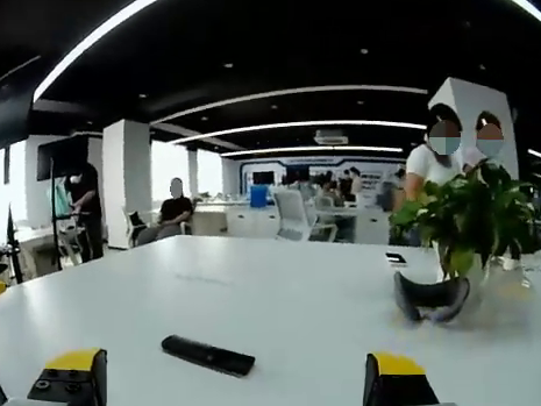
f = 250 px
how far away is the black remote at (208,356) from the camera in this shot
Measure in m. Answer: 0.29 metres
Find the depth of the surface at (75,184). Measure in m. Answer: 2.02 metres
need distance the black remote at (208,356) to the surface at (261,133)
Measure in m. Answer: 5.39 metres
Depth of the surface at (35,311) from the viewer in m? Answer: 0.33 metres
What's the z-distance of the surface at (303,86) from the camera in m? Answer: 3.24 metres
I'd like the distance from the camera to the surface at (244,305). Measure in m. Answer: 0.49 metres
